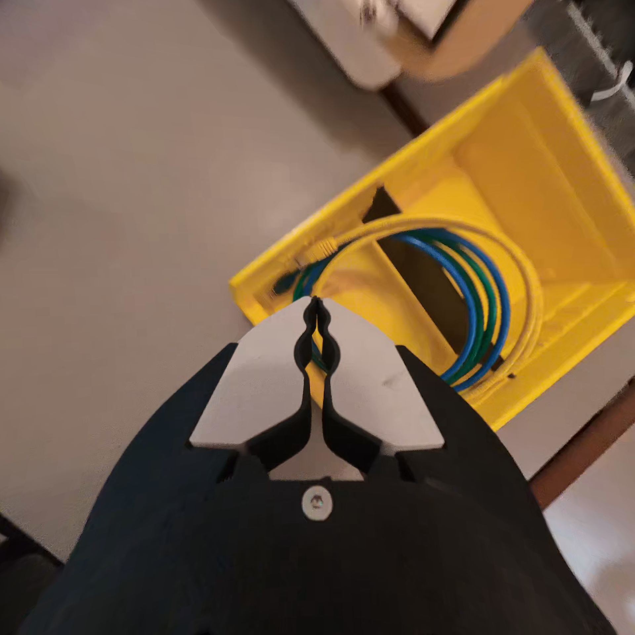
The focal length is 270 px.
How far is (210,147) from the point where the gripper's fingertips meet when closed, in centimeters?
23.5

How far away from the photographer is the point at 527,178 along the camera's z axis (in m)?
0.249

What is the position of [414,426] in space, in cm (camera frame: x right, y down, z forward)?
(2.5, 2.8, 6.8)

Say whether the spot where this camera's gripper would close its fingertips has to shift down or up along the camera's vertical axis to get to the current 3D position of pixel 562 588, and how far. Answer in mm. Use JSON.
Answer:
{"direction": "down", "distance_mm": 52}

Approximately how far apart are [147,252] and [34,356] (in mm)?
150

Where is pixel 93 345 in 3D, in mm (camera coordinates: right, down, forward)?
(-226, 28, 268)

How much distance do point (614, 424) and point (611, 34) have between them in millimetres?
1618

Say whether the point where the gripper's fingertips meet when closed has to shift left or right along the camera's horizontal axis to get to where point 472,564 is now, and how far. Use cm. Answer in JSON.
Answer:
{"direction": "right", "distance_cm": 2.5}

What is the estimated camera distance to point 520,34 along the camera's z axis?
0.295 m

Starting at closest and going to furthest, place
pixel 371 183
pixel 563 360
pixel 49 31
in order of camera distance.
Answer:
1. pixel 371 183
2. pixel 563 360
3. pixel 49 31

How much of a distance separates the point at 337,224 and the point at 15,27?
0.354m

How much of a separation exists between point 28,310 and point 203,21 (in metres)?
0.333

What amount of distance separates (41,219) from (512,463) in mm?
390

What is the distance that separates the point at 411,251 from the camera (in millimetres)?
237

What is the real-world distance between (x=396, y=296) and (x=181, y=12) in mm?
356

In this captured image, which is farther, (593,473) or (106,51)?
(593,473)

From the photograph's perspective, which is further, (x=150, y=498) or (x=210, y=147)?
(x=210, y=147)

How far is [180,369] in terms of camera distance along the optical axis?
279 mm

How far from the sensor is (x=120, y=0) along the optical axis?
255mm

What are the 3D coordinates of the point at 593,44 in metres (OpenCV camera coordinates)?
(1.050, -1.037, 1.013)

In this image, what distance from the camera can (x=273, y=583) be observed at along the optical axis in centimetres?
4.1

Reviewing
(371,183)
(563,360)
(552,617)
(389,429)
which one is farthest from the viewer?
(563,360)

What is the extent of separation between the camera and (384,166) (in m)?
0.186

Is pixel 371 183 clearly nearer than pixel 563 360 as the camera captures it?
Yes

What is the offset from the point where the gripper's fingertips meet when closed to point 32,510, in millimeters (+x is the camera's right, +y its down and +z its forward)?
(-290, 204, 126)

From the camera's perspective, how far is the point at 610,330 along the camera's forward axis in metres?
0.212

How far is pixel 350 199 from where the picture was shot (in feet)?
0.625
